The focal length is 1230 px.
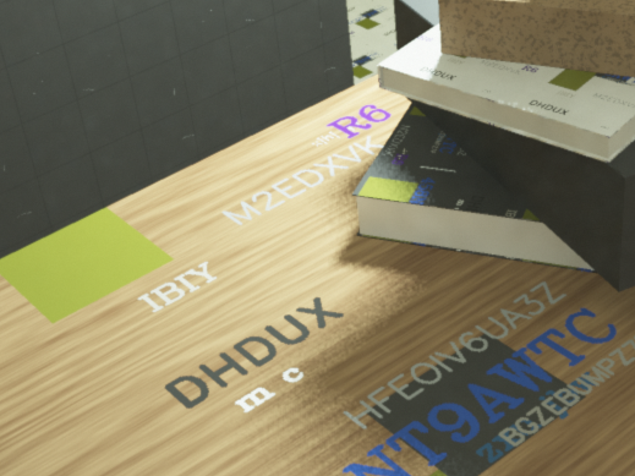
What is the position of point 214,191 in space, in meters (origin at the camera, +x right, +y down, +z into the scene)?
(-0.070, -0.032, 0.836)

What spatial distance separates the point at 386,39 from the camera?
2.604 metres

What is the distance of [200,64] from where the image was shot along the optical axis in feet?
3.731

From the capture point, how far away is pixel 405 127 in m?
0.816

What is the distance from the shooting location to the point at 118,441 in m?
0.650

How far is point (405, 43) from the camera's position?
0.817 metres

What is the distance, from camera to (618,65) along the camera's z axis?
659 mm

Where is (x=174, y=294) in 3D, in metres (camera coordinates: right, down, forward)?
(-0.087, 0.034, 0.748)

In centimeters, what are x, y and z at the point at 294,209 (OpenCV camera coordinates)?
(-1.5, -1.8, 80.8)

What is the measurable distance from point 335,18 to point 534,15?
1.884ft

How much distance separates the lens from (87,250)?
0.795 m

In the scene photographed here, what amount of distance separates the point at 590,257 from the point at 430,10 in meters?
0.207

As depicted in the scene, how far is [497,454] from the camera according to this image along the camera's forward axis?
2.017 ft

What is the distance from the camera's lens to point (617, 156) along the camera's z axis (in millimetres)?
628
